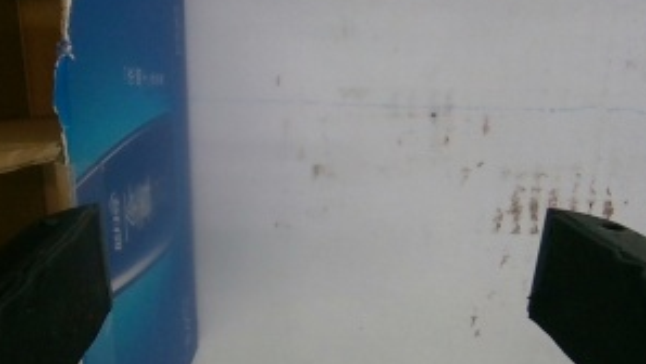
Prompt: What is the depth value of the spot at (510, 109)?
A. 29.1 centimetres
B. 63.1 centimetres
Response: A

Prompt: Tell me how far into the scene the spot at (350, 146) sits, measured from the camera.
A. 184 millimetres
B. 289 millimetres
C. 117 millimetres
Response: B

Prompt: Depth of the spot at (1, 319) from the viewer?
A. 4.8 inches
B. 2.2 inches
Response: B

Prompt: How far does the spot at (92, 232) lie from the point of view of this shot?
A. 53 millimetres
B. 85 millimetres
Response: B

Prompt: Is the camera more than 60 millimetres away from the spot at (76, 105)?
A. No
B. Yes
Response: B

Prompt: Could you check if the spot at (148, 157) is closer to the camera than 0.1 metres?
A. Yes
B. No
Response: B

